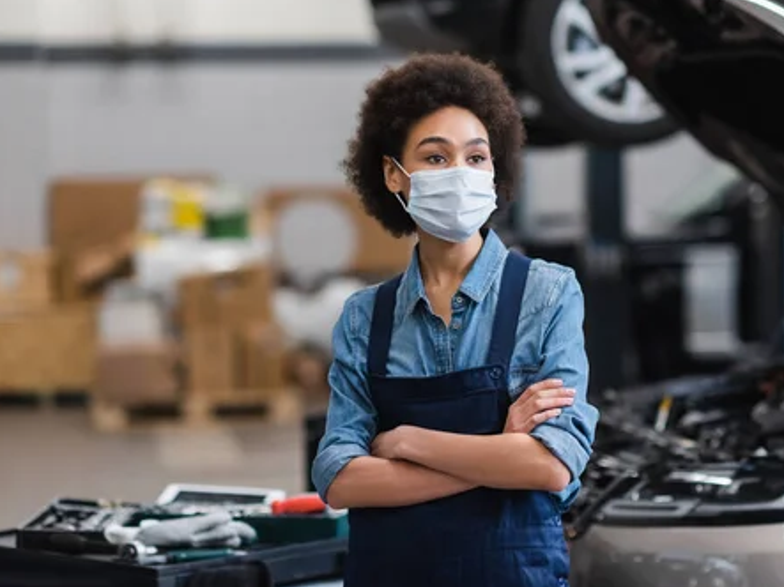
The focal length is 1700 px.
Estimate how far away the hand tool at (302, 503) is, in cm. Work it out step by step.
Edges: (270, 505), (326, 504)
Actual size across the line of sight ~ 12.1 cm
Apparent size = sqrt((326 - 270)**2 + (505 - 504)**2) = 56 px
Distance = focal length * actual size / apparent size = 1700 * 12.1 / 56 = 367.3 cm
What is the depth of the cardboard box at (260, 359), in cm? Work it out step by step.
Edges: (260, 321), (260, 388)
Actual size across the line of sight ~ 37.7 cm
Apparent size = 388 - 321 = 67 px
Distance = focal length * actual size / apparent size = 1700 * 37.7 / 67 = 956.6 cm
